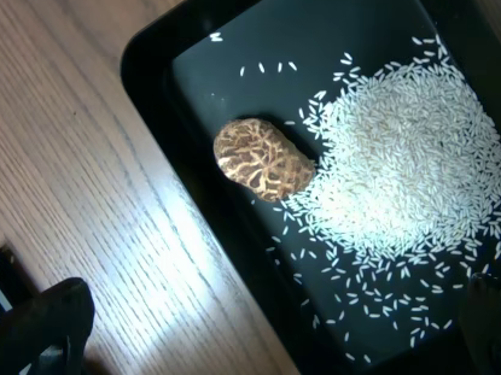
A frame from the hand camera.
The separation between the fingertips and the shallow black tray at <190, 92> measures 0.19 m.
